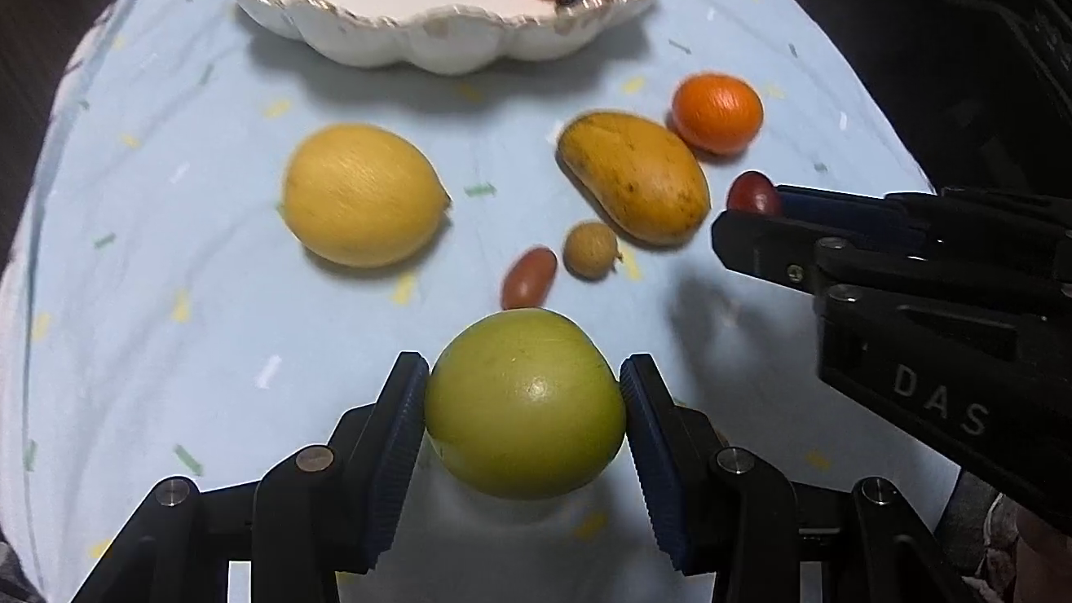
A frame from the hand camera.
**If they were exactly equal in size, which would fill more of the frame: the green fruit @ (x=522, y=396) or the lemon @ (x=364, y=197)?**
the green fruit

**Which half of the photo would a careless crop have to discard to lose the lemon, right or left?**
left

**If two balls were rolled at equal speed straight from the camera, one to the lemon and one to the green fruit @ (x=522, y=396), which object would be hit later, the lemon or the green fruit @ (x=522, y=396)?**
the lemon

**A vertical line starts at the photo's centre and slides sideways. To reach a side edge without ever crossing the lemon, which way should it slide, left or right?**
right

